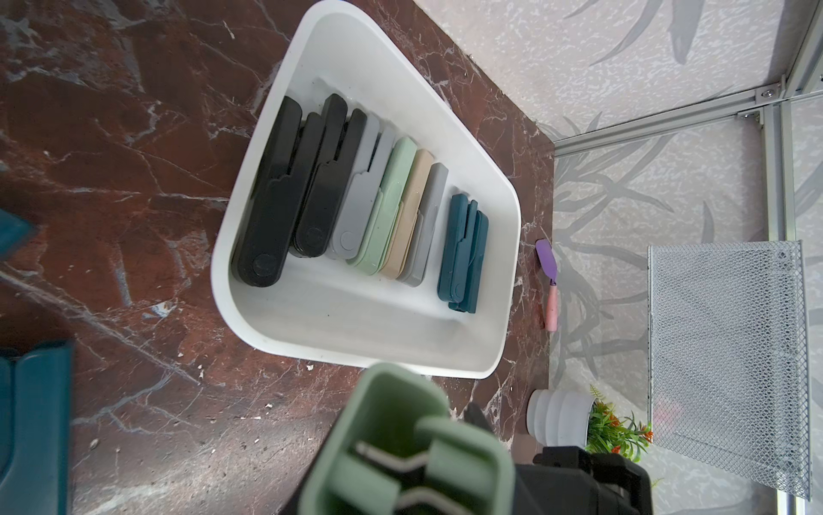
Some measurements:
Assume the box at (369,338) stays where it is. Does the gripper need to move right to align with it? Answer yes or no.
no
i want the box at (369,338) where the stored pliers at (361,191) is. how far left/right, up/down and forward/back in camera terms? (Unit: mm)
2 to the left; 144 up; 44 back
